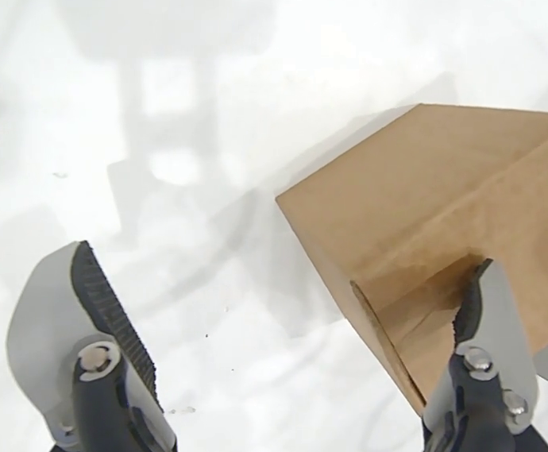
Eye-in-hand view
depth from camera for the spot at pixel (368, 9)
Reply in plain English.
The distance between the lens and the spot at pixel (368, 9) is 156 mm.
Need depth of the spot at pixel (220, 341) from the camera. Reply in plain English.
The spot at pixel (220, 341) lies at roughly 190 mm from the camera.
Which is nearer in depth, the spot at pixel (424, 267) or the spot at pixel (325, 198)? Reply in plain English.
The spot at pixel (424, 267) and the spot at pixel (325, 198) differ in depth, and the closer of them is the spot at pixel (424, 267).
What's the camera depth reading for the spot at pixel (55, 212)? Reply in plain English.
Looking through the camera, the spot at pixel (55, 212) is about 153 mm away.
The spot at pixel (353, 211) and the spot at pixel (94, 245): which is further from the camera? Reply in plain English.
Between the spot at pixel (353, 211) and the spot at pixel (94, 245), the object deeper in the scene is the spot at pixel (94, 245).
